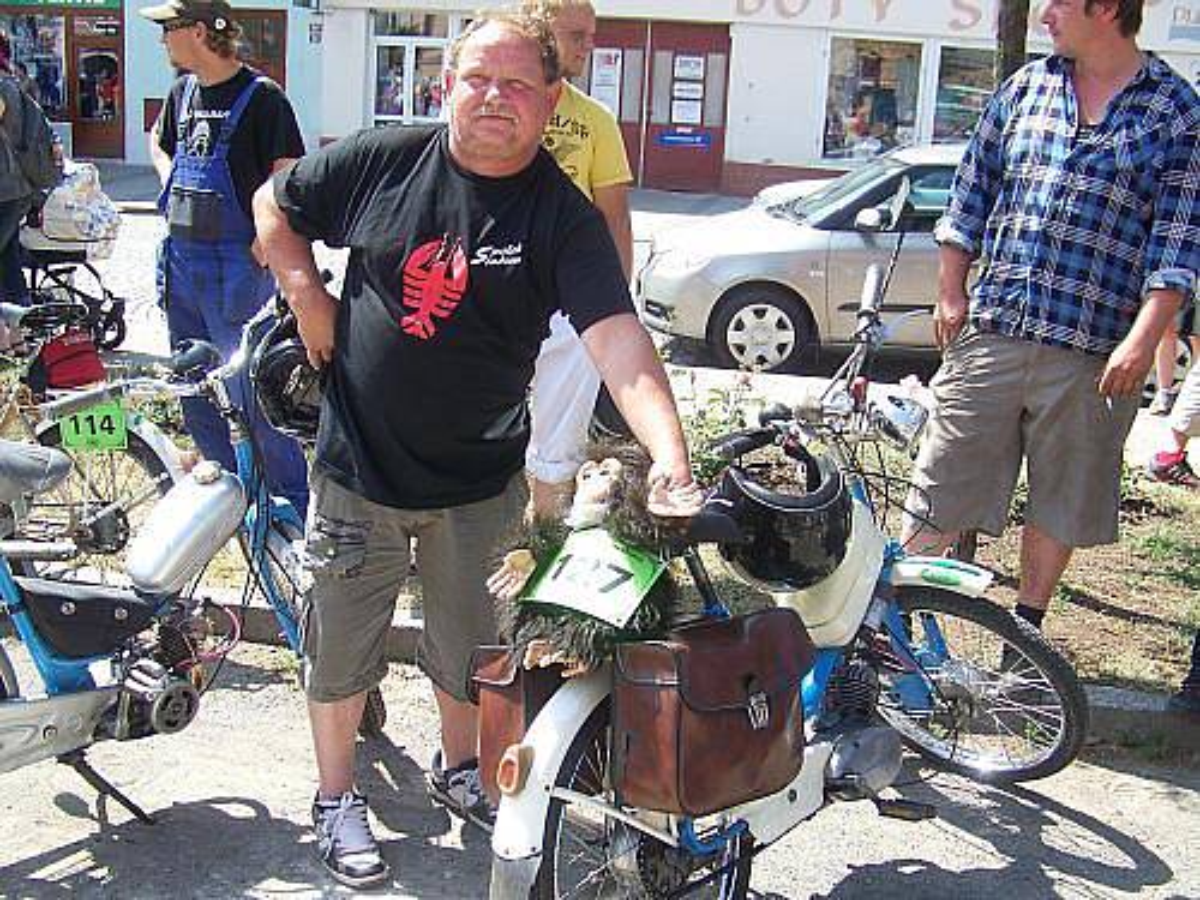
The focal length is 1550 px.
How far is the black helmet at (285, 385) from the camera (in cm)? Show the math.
Edge pixels: (263, 332), (313, 442)
Actual size: about 28.8 cm
Size in pixels = sqrt((313 - 263)^2 + (442 - 332)^2) = 121 px
Depth = focal length * actual size / size in pixels = 1550 * 28.8 / 121 = 368.9 cm
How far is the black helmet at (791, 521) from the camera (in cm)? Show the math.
Edge pixels: (712, 498), (851, 499)
Actual size: about 30.8 cm
Size in pixels = sqrt((851 - 712)^2 + (499 - 498)^2) = 139 px
Depth = focal length * actual size / size in pixels = 1550 * 30.8 / 139 = 343.5 cm
